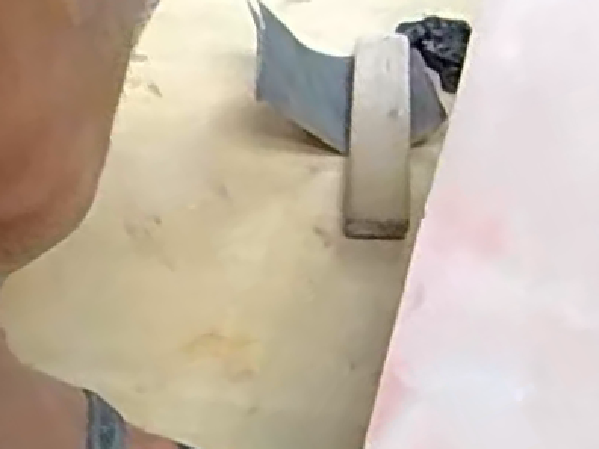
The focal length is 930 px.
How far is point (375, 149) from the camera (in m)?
0.609
